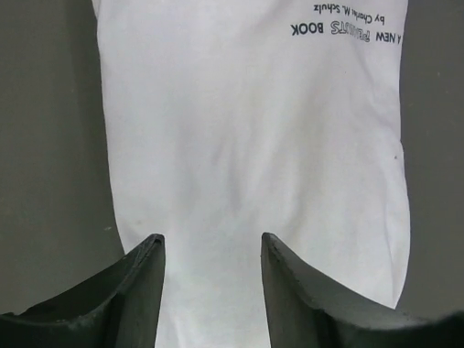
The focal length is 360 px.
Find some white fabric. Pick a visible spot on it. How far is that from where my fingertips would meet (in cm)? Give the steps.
Where the fingertips would meet: at (211, 242), depth ≈ 14.9 cm
White fabric: at (253, 123), depth ≈ 20.0 cm
Forward = object depth − fingertip depth = 20.0 − 14.9 = 5.1 cm
Right of the fingertips ≈ 2.3 cm
Down from the fingertips ≈ -6.0 cm
Total distance = √(forward² + right² + down²) = √(5.1² + 2.3² + (-6.0)²) = 8.2 cm
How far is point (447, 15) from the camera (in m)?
0.267
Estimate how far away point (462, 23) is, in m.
0.271
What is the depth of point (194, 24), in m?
0.183
